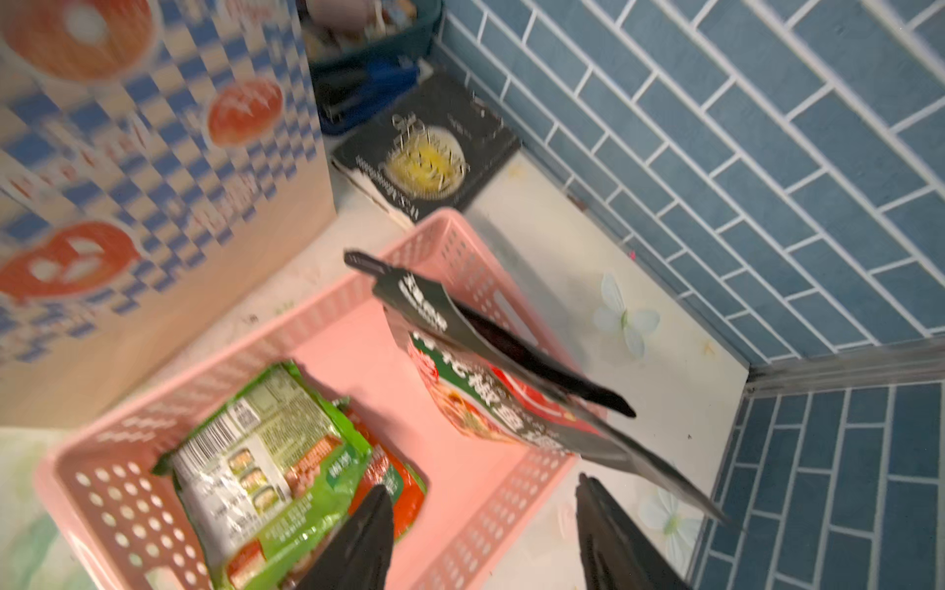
Operator: Scanning the photo from left to right, which object comes up first: the black book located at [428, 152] or the green soup packet located at [267, 468]?
Robot: the green soup packet
Operator: Compared with panning left, does panning the camera right carry more or less chance of the green soup packet located at [267, 468] blocking the middle of the view?
Robot: less
Operator: From the camera's point of view, which way should the gripper move to get away from the black book, right or left?
Robot: right
